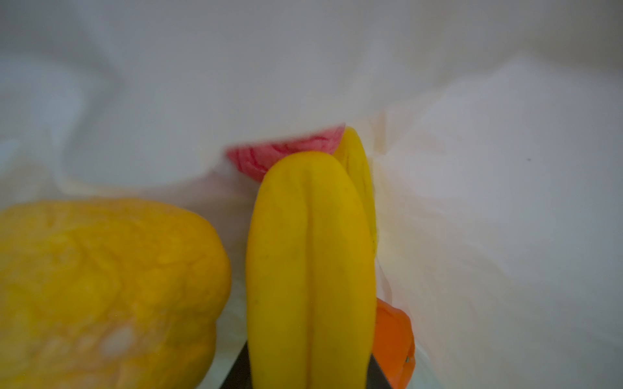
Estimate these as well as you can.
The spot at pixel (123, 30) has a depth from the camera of 0.095 m.
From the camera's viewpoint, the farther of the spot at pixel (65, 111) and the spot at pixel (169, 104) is the spot at pixel (169, 104).
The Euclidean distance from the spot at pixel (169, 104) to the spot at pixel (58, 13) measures 0.041 m.
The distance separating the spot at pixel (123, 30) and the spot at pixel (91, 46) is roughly 0.015 m.
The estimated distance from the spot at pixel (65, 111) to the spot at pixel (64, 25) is 0.030 m.
